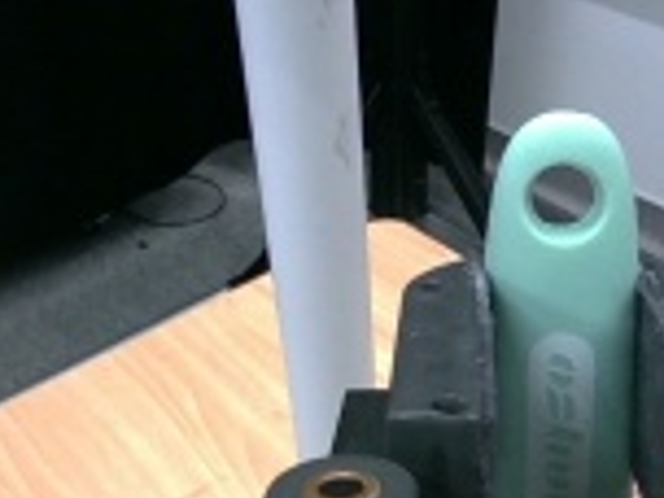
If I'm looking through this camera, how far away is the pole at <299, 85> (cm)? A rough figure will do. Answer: roughly 16 cm
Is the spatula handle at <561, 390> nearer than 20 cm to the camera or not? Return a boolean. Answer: true
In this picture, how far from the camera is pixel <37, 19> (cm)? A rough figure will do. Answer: roughly 149 cm
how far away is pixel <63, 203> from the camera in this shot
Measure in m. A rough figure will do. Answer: roughly 1.68 m
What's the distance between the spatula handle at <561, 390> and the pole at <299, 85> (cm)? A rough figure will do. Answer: roughly 7 cm
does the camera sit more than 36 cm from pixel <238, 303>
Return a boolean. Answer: true
